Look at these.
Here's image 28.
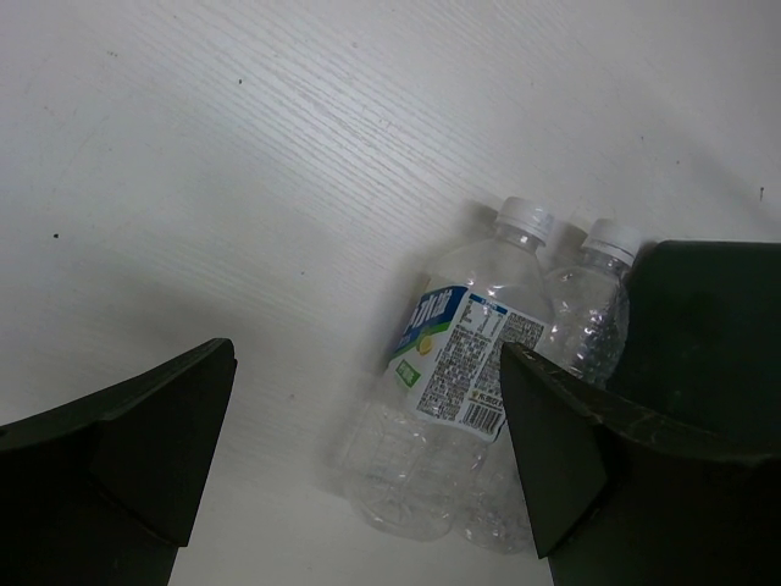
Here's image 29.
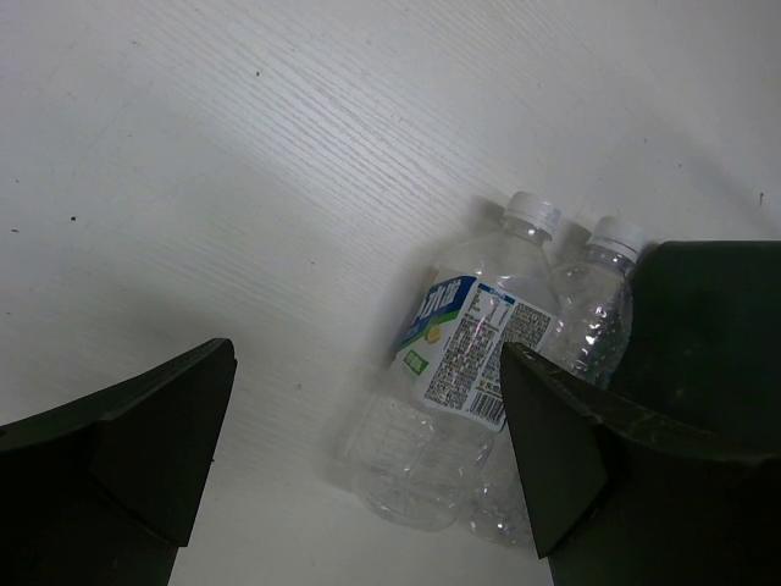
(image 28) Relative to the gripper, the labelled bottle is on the right.
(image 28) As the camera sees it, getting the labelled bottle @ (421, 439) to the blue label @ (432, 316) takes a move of 1 cm right, 6 cm up and 1 cm forward.
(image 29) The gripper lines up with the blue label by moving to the right.
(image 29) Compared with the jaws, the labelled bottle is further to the right in the image.
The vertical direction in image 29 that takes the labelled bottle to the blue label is up.
